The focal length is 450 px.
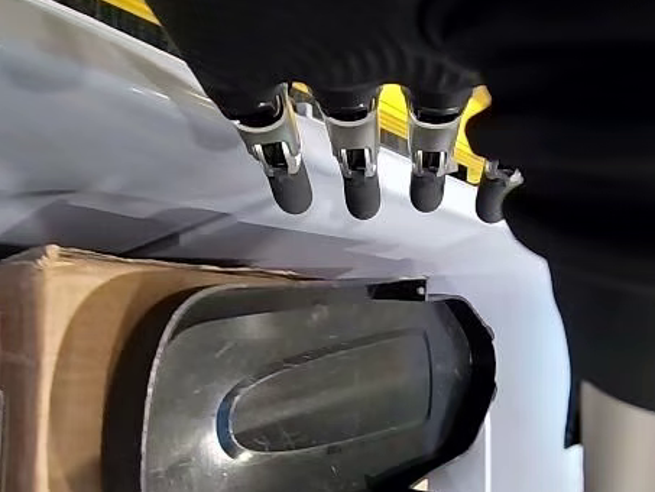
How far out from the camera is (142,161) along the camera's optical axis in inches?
7.82

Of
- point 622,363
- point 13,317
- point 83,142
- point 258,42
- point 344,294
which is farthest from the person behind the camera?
point 344,294

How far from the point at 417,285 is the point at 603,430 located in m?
0.25

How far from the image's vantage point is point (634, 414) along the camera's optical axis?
0.184 feet

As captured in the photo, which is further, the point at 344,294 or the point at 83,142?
the point at 344,294

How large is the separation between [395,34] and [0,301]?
22.2 cm

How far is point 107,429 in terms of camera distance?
0.18 metres

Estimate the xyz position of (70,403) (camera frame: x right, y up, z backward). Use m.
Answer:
(-0.099, -0.062, -0.184)

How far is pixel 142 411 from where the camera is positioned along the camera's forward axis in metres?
0.16

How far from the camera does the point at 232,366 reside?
237mm

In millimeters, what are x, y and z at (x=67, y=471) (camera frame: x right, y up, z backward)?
(-101, -88, -181)

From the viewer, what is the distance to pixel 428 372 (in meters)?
0.36

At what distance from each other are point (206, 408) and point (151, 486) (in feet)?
0.13

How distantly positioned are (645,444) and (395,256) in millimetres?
289

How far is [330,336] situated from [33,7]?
0.674 ft

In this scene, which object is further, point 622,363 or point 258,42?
point 258,42

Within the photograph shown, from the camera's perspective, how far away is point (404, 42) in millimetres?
73

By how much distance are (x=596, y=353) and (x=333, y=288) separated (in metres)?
0.23

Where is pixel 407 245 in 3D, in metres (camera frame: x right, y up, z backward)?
(0.057, 0.001, -0.324)

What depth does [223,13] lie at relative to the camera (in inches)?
3.09

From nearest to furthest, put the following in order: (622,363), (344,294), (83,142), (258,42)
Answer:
(622,363) → (258,42) → (83,142) → (344,294)

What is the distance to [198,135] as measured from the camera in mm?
183
